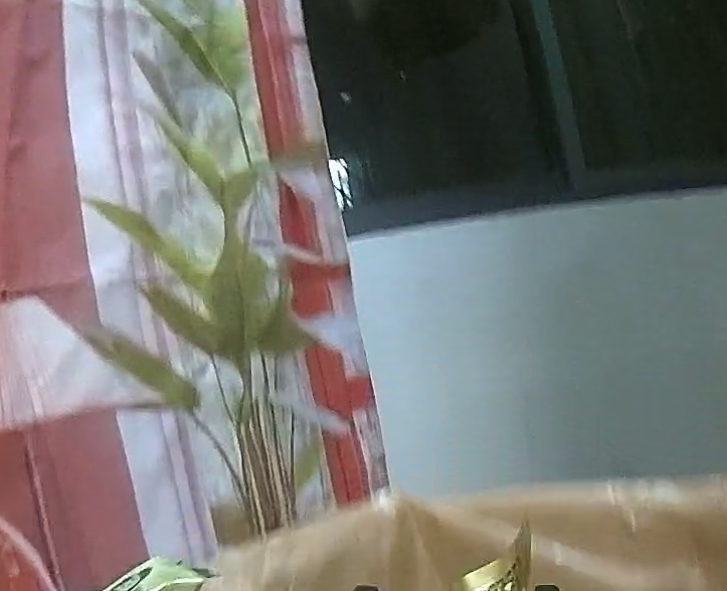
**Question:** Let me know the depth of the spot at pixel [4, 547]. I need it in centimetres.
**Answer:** 61.5

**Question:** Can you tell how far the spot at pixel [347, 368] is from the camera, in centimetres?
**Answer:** 98.2

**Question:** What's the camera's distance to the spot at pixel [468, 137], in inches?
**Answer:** 61.4

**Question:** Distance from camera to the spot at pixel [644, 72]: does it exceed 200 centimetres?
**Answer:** No.

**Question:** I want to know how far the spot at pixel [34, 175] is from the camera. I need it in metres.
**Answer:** 0.710

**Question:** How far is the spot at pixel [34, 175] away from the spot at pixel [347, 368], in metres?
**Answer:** 0.473

